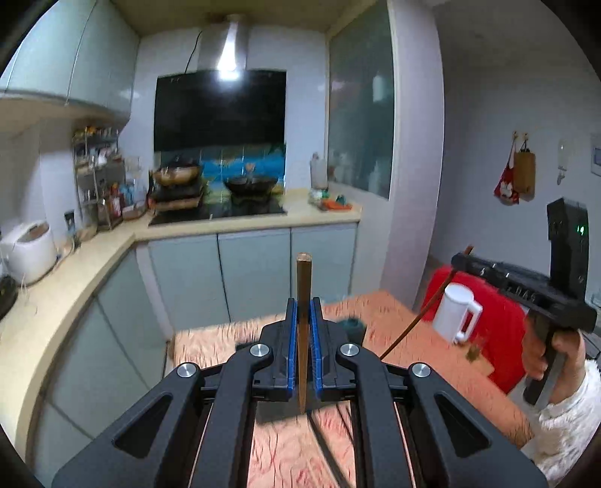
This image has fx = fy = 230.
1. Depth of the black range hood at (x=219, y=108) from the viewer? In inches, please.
Approx. 45.7 in
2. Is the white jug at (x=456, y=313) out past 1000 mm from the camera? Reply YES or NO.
NO
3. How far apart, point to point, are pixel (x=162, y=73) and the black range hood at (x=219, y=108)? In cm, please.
Approx. 57.0 cm
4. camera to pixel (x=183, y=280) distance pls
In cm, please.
Approx. 108.3 cm
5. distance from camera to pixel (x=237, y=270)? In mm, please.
Approx. 1151 mm
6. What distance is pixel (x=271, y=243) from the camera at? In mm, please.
Approx. 1149 mm
